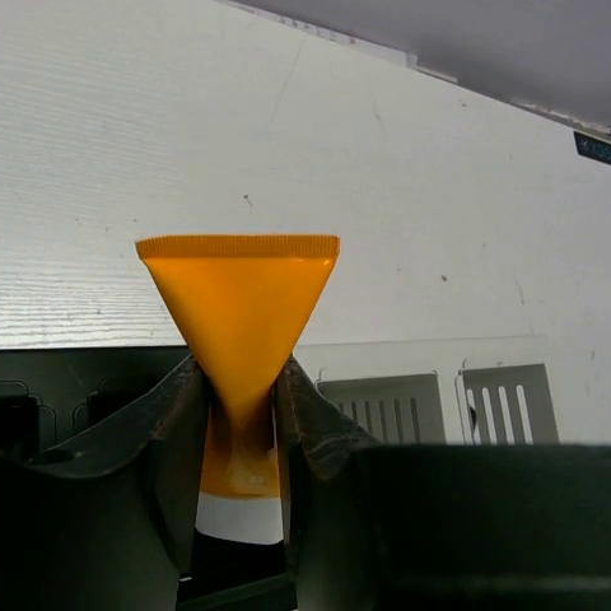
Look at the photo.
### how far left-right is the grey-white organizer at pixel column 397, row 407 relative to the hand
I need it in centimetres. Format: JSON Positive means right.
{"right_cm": 8.3}

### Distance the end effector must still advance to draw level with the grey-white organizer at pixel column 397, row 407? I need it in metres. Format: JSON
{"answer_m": 0.054}

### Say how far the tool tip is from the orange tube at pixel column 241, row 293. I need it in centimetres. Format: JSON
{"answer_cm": 4.3}

